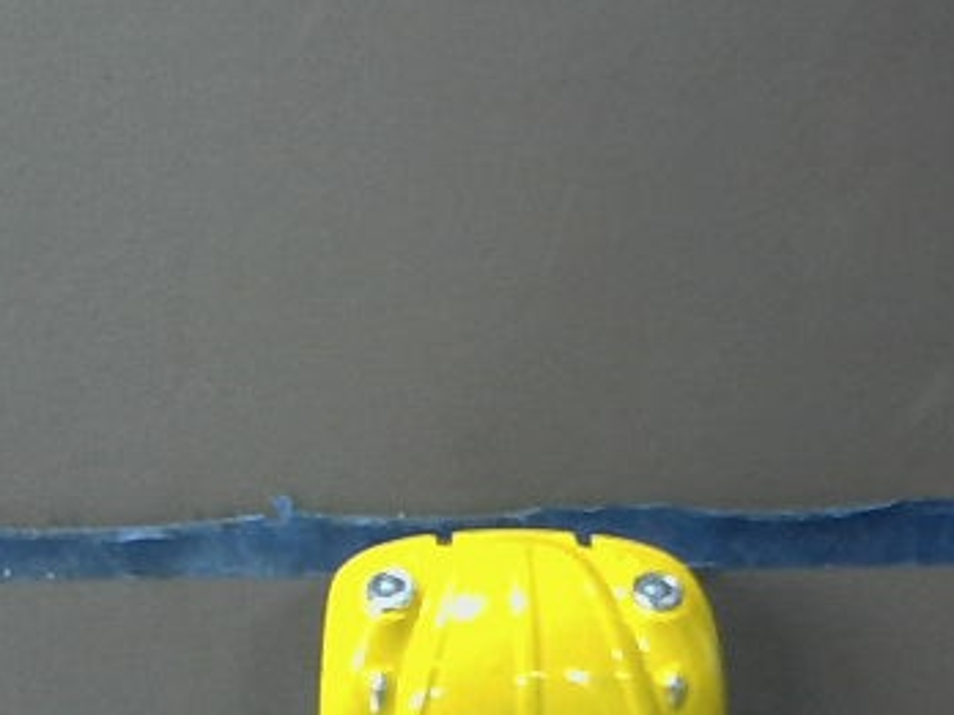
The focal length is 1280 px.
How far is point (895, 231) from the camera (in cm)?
19.3
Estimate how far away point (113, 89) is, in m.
0.191
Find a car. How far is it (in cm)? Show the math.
Location: (524, 691)
Edges: (322, 698), (725, 698)
Size in the image = 725 - 322 = 403 px
Physical size ~ 4.7 cm
Distance = focal length * physical size / size in the image = 1280 * 4.7 / 403 = 14.9 cm
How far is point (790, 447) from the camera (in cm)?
19.0
